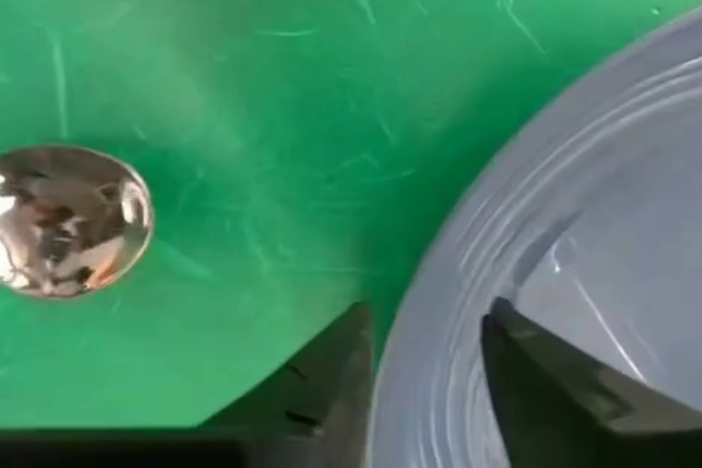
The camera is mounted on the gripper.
Lining up the fingers on the spoon means moving them 98 mm to the left and 15 mm up.
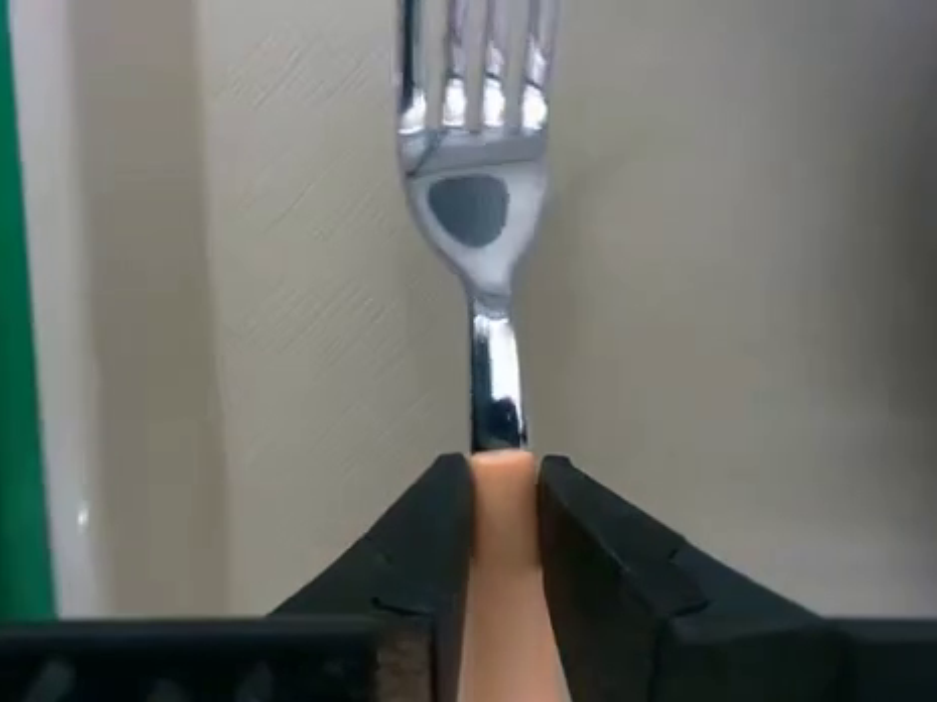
Lining up the fingers on the fork means moving them 6 mm to the left and 57 mm up.
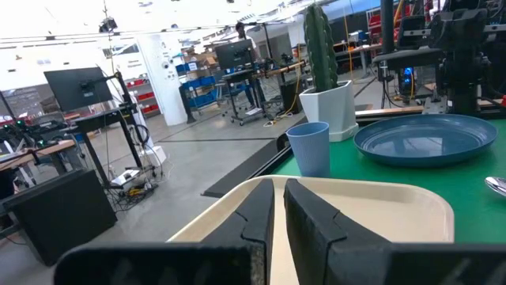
Lining up the fingers on the tray at (x=399, y=210) means moving them 200 mm to the right and 160 mm down.
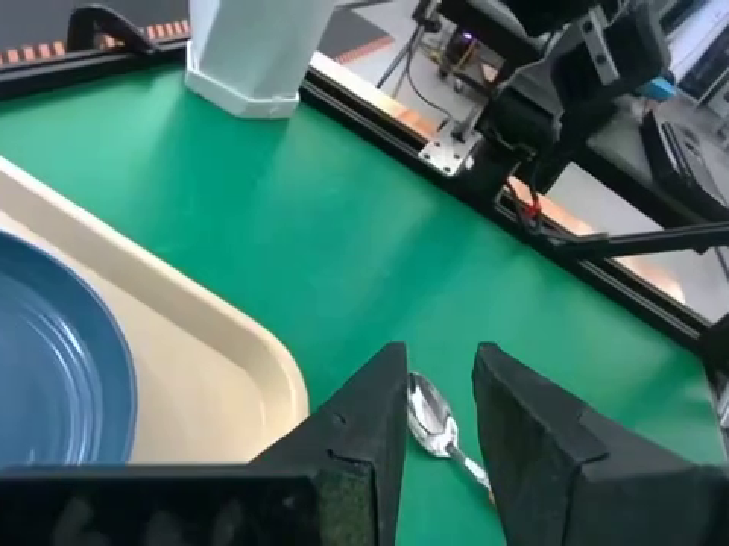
Lining up the fingers on the tray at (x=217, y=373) means moving them 122 mm to the left and 105 mm down.
